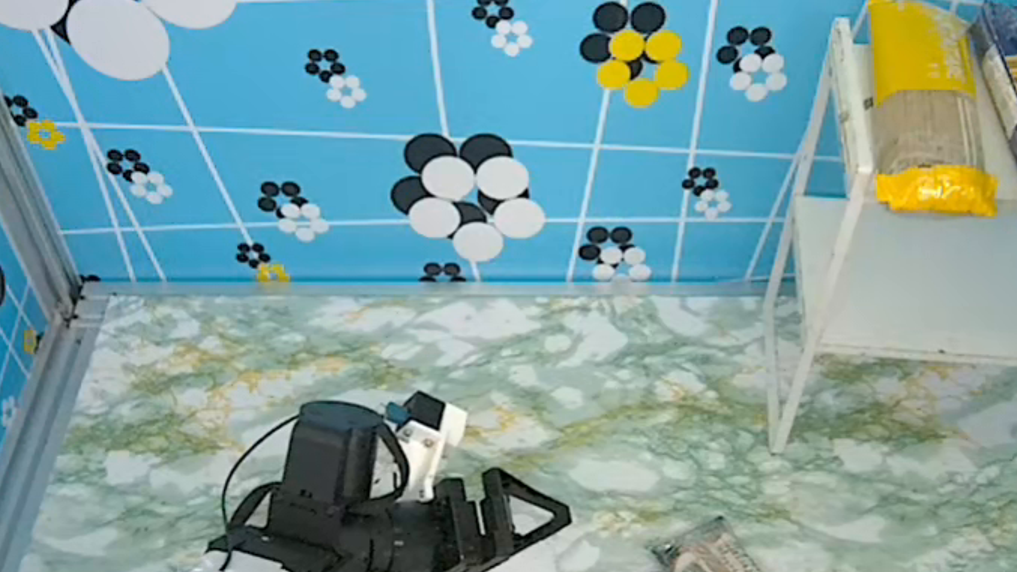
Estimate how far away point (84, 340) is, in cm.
120.7
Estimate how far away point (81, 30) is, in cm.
101.8
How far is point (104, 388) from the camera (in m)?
1.142
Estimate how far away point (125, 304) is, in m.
1.220
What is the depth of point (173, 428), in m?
1.111
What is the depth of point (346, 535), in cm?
76.4
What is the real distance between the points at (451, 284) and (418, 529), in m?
0.522
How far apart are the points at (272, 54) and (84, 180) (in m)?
0.262
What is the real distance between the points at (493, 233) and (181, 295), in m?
0.352
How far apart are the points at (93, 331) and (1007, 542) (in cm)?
95.5
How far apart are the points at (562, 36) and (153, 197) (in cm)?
47.2
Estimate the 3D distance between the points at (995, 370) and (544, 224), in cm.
49.9
